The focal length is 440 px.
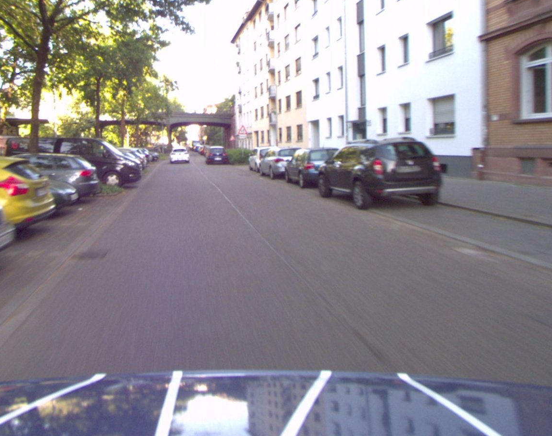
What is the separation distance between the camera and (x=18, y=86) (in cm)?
2671

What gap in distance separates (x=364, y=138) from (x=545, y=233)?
1799 centimetres

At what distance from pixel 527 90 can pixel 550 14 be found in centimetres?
232

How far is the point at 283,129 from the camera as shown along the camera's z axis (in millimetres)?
41230

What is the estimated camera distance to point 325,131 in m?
30.2

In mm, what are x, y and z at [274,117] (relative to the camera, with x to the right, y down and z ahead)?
(-457, -9937, 43175)

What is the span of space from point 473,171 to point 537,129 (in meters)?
2.89

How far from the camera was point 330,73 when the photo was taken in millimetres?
29243

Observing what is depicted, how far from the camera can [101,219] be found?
9.76 m

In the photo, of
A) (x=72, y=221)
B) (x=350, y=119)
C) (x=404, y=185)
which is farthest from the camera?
(x=350, y=119)

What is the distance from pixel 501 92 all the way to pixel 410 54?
541 cm

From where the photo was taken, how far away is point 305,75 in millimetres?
34125

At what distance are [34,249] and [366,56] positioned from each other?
68.4 ft

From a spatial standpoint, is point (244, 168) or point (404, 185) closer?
point (404, 185)

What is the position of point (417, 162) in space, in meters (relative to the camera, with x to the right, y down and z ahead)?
(3.00, -1.33, 10.66)

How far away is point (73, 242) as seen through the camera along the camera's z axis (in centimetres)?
741

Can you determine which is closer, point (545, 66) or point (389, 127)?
point (545, 66)

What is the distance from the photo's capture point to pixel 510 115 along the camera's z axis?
48.5 feet

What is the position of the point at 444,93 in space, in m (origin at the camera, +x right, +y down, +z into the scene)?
(5.97, -4.72, 17.51)

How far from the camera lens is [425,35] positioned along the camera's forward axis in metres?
18.3

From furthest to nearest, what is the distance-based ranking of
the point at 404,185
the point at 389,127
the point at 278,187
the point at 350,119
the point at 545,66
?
the point at 350,119 → the point at 389,127 → the point at 278,187 → the point at 545,66 → the point at 404,185

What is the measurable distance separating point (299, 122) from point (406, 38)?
16749 millimetres

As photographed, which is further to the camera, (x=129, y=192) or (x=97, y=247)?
(x=129, y=192)
